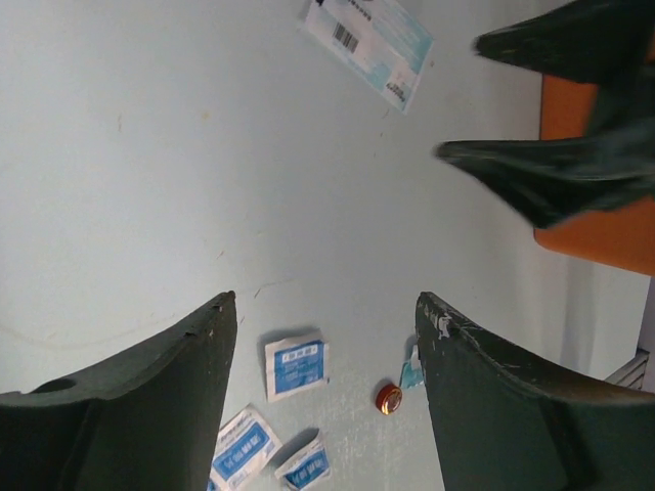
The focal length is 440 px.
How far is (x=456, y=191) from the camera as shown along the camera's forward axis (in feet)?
1.251

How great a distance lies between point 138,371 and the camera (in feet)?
0.265

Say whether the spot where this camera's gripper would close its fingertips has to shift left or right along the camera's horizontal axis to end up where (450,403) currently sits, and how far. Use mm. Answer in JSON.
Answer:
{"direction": "right", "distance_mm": 30}

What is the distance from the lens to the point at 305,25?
10.35 inches

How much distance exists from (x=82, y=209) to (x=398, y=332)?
260mm

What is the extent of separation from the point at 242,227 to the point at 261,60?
9.7cm

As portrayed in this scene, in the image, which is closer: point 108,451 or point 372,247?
point 108,451

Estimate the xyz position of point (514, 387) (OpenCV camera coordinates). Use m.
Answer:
(0.030, 0.023, 0.071)

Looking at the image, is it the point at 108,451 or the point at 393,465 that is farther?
the point at 393,465

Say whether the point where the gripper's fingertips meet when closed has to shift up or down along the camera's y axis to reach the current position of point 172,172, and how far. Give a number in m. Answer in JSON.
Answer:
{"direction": "up", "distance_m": 0.058}

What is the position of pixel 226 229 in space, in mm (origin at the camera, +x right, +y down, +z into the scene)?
(-60, -9, 262)

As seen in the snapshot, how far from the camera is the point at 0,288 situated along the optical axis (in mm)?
202

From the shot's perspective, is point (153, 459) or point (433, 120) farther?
point (433, 120)

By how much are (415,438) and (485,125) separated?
0.990 feet

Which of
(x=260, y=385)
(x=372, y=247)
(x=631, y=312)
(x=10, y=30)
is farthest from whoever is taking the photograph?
(x=631, y=312)

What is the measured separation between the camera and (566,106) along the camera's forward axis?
1.339 ft

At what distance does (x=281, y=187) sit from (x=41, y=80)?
0.134 m

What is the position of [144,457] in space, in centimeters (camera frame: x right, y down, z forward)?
(-3.1, 3.6, 7.4)

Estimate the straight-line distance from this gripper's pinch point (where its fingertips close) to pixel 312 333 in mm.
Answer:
177

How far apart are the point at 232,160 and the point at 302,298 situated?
10.7cm

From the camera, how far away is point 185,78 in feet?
0.754

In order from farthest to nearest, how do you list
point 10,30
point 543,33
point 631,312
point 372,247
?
point 631,312
point 372,247
point 543,33
point 10,30

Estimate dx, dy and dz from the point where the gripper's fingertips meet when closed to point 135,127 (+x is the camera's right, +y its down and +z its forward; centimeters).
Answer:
(-9.5, -7.9, 7.1)

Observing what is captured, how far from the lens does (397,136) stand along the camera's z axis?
0.327m

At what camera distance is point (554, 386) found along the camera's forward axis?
0.070m

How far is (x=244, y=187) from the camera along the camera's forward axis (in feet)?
0.862

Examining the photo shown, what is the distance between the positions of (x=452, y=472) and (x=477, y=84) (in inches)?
13.29
